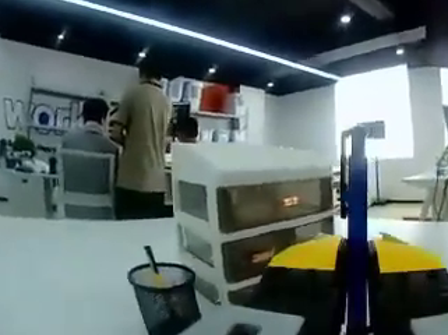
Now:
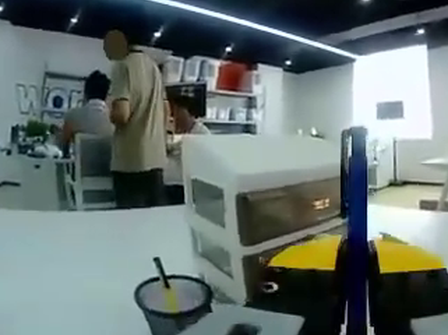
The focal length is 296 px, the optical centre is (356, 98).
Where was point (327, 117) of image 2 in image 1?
[309, 138]
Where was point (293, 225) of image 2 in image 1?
[271, 217]
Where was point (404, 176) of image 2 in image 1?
[386, 195]
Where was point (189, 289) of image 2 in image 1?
[173, 274]
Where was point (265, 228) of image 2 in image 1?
[245, 219]
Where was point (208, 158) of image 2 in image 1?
[193, 161]
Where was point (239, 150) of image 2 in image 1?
[221, 151]
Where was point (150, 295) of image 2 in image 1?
[140, 277]
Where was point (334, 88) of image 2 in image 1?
[315, 109]
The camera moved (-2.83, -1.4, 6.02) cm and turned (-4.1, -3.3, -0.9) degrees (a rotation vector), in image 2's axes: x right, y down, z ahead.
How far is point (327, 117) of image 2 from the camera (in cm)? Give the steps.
Same point in image 1: (309, 138)
Lens distortion: small
Without the rotation = (309, 138) rotated by (4.1, 3.3, 0.9) degrees = (326, 116)
Disparity in x = 326 - 327 = -1 px, too small to triangulate
Depth ≈ 578.4 cm
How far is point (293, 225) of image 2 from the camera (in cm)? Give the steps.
Same point in image 1: (271, 217)
Lens distortion: too large to triangulate
Depth ≈ 30.6 cm
